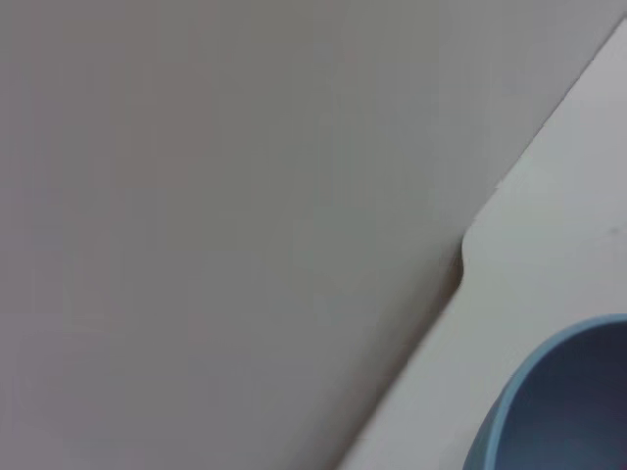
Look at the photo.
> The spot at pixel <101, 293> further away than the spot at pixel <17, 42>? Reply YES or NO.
YES.
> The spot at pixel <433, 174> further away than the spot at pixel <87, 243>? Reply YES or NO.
YES.
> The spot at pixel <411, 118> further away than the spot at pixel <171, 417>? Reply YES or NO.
YES.
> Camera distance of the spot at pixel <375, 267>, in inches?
Around 15.6 in.
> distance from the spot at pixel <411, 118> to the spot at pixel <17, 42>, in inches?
Around 9.6 in.
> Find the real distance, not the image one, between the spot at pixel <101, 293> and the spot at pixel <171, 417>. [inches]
Around 3.3 in.
